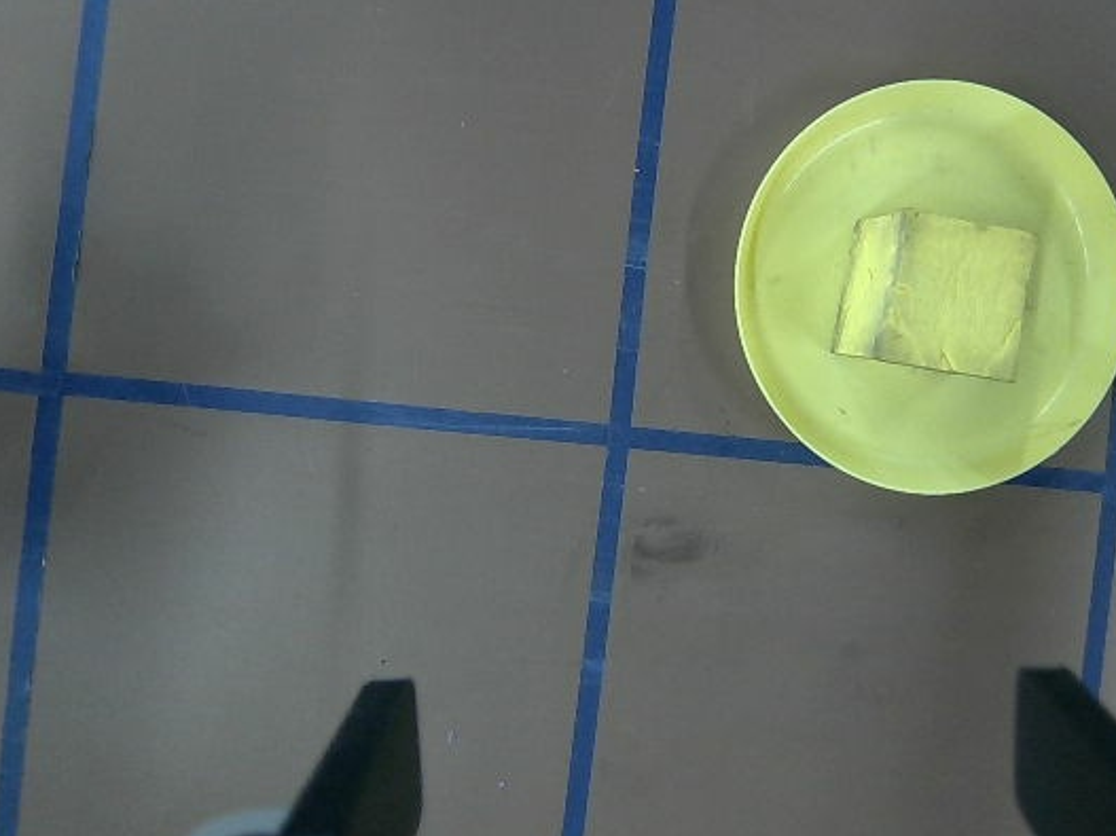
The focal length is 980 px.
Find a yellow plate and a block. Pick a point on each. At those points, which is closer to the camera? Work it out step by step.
Yellow plate: at (962, 151), depth: about 45.1 cm
Block: at (934, 291), depth: about 39.1 cm
Compare the depths: 39.1 < 45.1
Answer: block
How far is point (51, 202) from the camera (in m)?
0.414
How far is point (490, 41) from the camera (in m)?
0.432
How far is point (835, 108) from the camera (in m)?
0.432
